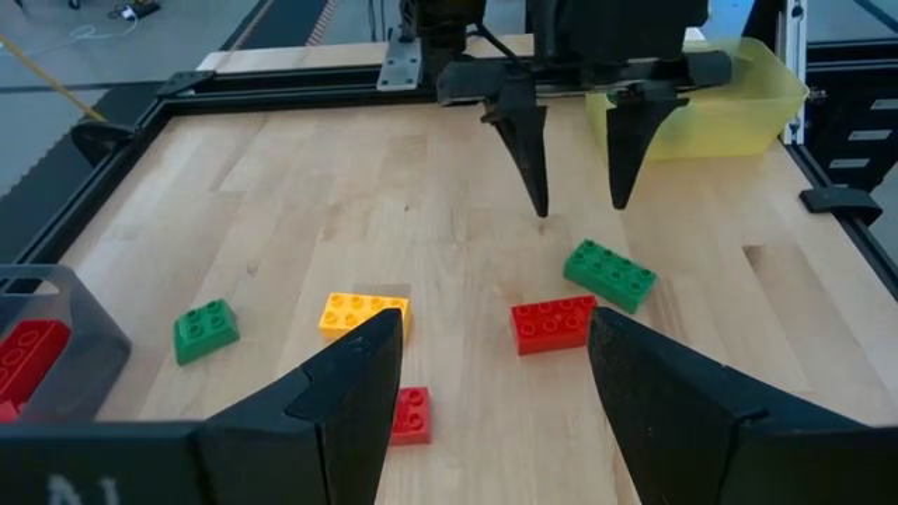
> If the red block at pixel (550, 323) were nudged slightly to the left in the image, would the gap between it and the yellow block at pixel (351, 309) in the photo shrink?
yes
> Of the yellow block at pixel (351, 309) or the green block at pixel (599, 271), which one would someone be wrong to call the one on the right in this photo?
the yellow block
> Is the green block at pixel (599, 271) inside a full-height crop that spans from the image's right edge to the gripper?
yes
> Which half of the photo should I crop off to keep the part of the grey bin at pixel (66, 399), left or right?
right
